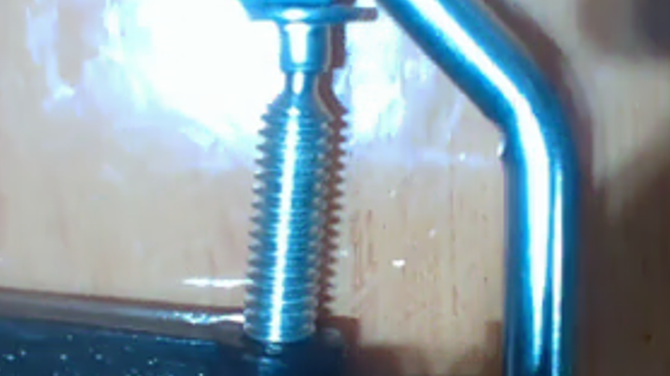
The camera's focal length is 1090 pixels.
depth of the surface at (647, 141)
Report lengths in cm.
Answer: Around 23.1 centimeters.
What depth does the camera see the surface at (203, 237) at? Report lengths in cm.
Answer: Around 24.1 centimeters.
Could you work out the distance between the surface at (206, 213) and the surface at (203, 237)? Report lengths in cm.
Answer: Around 0.6 centimeters.
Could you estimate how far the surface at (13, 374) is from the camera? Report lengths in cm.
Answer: Around 23.4 centimeters.
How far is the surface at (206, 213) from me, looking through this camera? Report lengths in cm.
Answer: Around 24.0 centimeters.
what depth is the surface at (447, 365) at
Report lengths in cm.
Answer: Around 24.3 centimeters.
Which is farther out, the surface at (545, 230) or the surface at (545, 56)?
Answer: The surface at (545, 56).
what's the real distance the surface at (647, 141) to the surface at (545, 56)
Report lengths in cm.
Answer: Around 2.8 centimeters.
